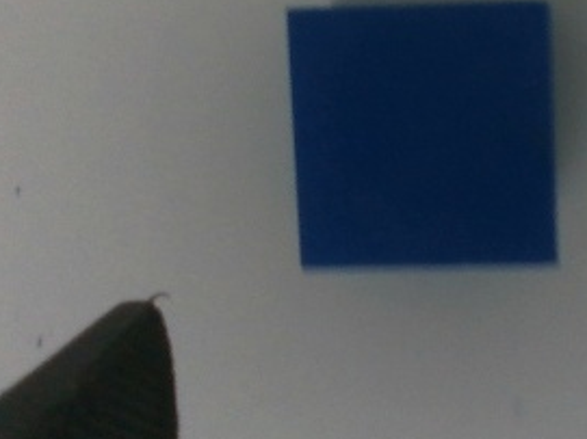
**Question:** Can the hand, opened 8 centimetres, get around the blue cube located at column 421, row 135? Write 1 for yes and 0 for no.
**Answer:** 1

